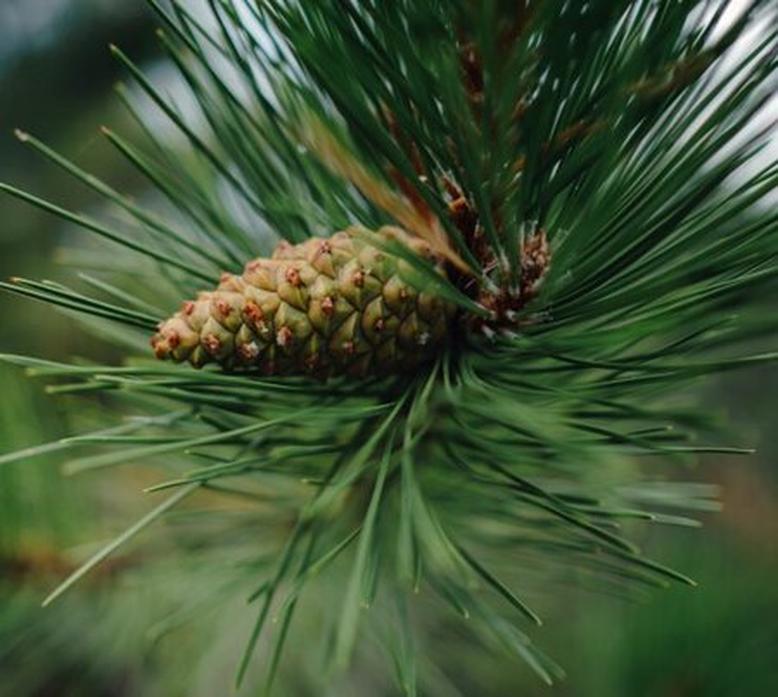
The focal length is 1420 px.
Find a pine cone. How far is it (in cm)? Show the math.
Location: (315, 313)
Edges: (156, 334), (446, 303)
Span in the image = sqrt((446 - 156)^2 + (334 - 303)^2) = 292 px
Real span ≈ 6.6 cm
Depth = focal length * real span / span in the image = 1420 * 6.6 / 292 = 32.1 cm
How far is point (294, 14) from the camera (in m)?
0.297
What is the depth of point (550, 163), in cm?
30.9
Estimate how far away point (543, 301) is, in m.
0.319
